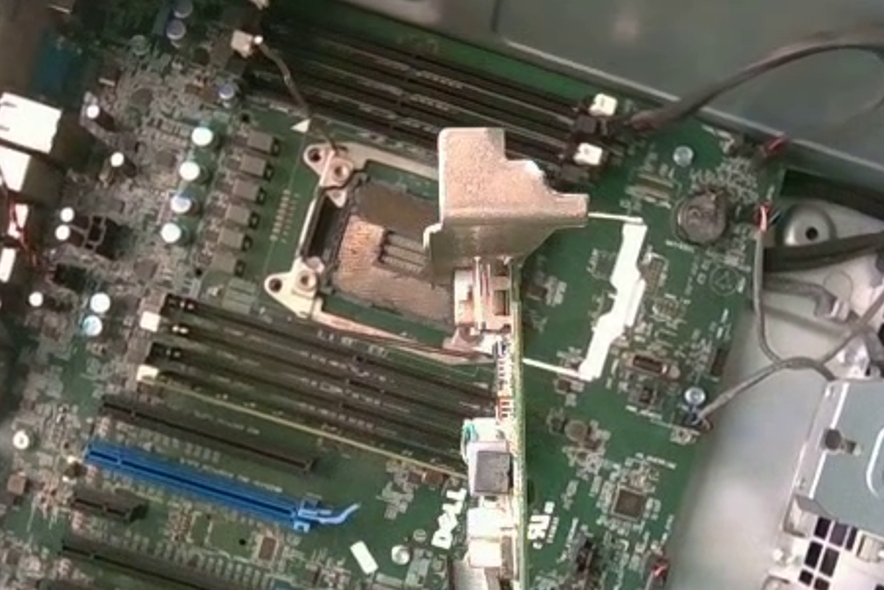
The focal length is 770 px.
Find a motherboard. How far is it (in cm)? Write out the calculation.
Location: (275, 420)
Edge pixels: (24, 309), (677, 506)
Size in the image = √((677 - 24)² + (506 - 309)²) = 682 px
True size ≈ 28.6 cm
Distance from the camera = focal length · true size / size in the image = 770 · 28.6 / 682 = 32.3 cm
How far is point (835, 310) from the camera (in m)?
0.343
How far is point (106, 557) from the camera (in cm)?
32.1
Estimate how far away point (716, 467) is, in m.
0.345
